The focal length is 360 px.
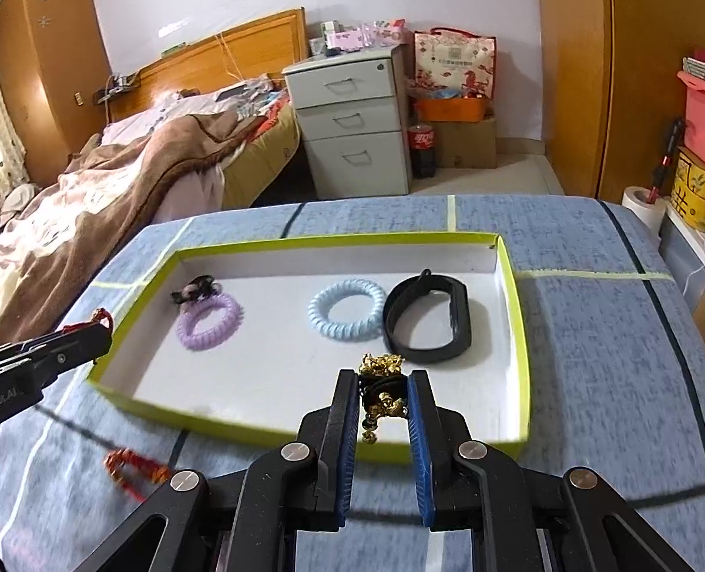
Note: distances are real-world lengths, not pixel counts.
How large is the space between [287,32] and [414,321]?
5.375ft

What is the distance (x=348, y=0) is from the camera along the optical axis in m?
1.25

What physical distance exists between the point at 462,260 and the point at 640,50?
852 mm

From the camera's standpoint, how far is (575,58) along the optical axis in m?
0.78

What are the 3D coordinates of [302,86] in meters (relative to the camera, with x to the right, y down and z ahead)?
(-0.189, -0.706, 1.137)

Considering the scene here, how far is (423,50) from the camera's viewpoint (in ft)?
4.01

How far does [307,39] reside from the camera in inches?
53.72

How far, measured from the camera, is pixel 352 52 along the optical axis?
3.928 feet

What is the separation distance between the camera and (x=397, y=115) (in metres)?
1.17

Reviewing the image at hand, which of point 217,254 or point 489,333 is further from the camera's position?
point 217,254

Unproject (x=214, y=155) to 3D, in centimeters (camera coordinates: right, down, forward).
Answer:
(-40.1, -37.5, 94.2)

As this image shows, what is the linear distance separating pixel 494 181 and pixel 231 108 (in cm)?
110.4

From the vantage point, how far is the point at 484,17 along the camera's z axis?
115.6 centimetres

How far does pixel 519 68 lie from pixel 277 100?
3.481 ft

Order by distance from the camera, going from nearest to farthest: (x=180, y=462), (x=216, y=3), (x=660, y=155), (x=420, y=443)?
(x=420, y=443) < (x=180, y=462) < (x=660, y=155) < (x=216, y=3)

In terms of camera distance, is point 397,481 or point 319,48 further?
point 319,48

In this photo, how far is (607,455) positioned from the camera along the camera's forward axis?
0.431 feet

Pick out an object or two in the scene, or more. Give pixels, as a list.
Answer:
- gold-beaded bracelet [380,384]
